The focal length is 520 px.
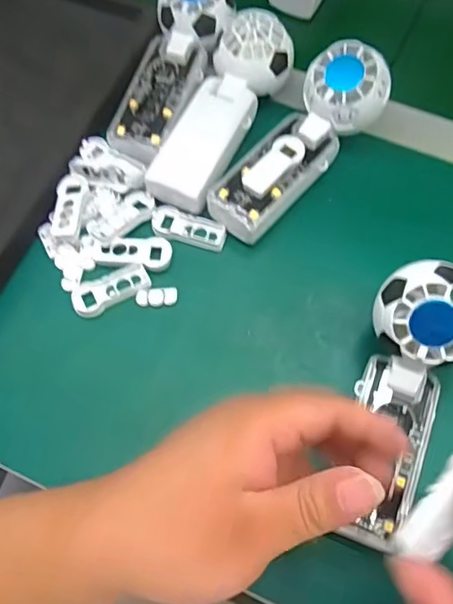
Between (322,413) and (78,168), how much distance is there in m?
0.278

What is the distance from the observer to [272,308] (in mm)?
377

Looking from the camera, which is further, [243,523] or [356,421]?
[356,421]

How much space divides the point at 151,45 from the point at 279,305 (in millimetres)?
237

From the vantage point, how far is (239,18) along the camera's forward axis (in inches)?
15.95

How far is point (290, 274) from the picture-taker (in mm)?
390

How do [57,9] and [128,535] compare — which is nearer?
[128,535]

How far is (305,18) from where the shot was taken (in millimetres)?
488

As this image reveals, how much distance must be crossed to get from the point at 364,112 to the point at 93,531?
33.3cm

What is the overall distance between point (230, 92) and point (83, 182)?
0.132 meters

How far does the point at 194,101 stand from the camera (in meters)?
0.406

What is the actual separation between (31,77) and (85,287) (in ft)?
0.664

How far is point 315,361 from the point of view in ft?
1.180

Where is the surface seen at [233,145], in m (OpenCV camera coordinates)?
(0.005, -0.120, 0.404)

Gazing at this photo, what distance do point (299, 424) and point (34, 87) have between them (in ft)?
1.208

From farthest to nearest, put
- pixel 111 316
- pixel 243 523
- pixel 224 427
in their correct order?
pixel 111 316 → pixel 224 427 → pixel 243 523

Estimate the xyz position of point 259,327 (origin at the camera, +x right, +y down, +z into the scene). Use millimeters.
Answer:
(23, 18, 371)

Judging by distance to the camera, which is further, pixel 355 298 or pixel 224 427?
pixel 355 298

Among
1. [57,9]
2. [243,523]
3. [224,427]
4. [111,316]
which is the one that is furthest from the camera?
[57,9]

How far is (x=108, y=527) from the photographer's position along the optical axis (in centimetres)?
21.5

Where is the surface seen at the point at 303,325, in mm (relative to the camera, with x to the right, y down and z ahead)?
(55, 17, 371)

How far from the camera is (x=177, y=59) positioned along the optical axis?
0.421 metres

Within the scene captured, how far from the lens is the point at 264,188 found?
1.238ft
